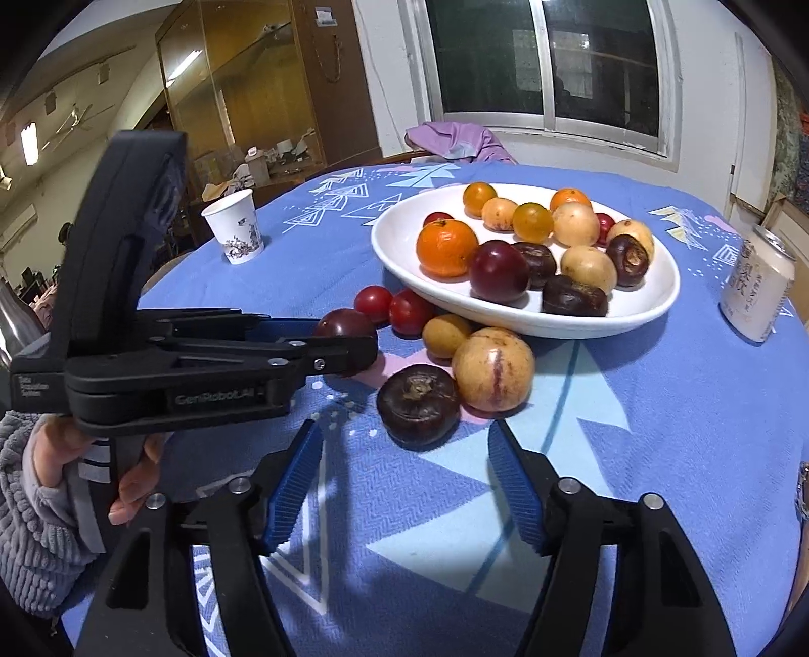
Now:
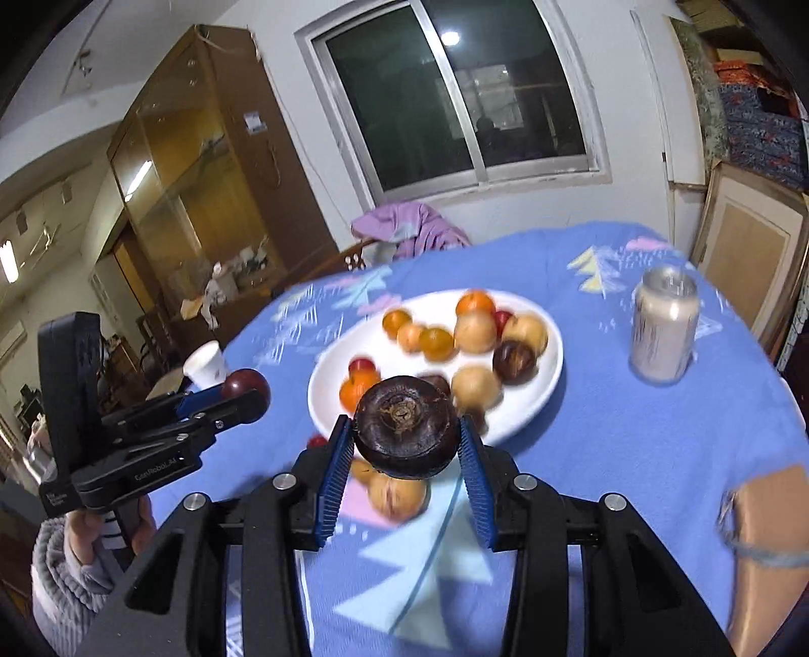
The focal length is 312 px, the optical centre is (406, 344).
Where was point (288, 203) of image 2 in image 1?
[343, 100]
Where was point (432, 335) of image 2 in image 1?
[532, 211]
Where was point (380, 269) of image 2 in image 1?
[445, 164]
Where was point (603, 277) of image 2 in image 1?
[686, 232]
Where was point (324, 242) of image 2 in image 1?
[370, 146]
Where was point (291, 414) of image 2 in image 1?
[326, 275]
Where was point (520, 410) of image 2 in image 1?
[634, 310]
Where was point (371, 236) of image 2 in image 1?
[425, 148]
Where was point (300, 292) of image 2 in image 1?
[347, 172]
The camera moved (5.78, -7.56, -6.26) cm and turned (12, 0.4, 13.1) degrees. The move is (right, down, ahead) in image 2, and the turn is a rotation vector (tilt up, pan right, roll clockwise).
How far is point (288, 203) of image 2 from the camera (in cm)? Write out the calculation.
In image 1: (343, 100)
Lens distortion: too large to triangulate
Depth ≈ 125.1 cm
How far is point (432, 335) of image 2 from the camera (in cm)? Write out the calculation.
In image 1: (532, 211)
Lens distortion: too large to triangulate
Depth ≈ 32.2 cm
